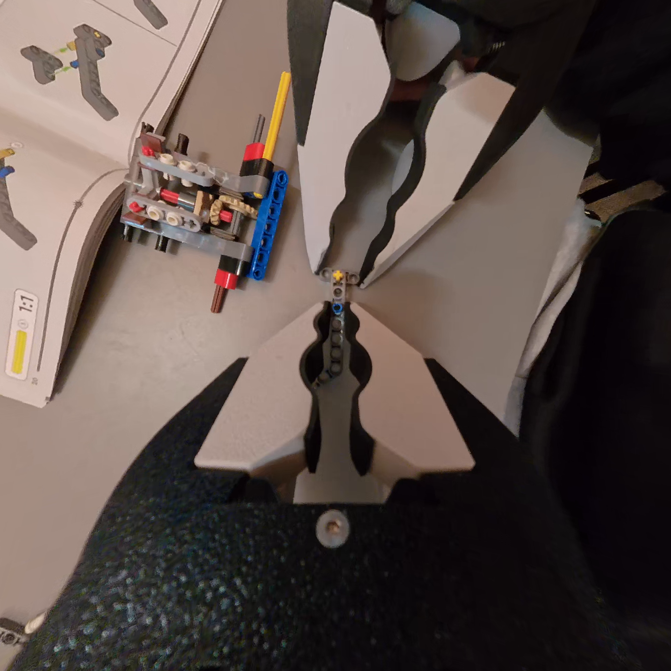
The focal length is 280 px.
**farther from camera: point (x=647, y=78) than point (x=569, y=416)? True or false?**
False.

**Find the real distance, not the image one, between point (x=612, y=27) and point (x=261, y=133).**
7.1 in.

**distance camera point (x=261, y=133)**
5.7 in.

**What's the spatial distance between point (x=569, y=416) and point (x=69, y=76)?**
14.4 in.

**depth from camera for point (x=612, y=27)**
5.4 in.

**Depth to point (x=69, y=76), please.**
5.4 in.

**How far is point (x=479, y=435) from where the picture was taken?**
2.8 in.

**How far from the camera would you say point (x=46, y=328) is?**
5.3 in.

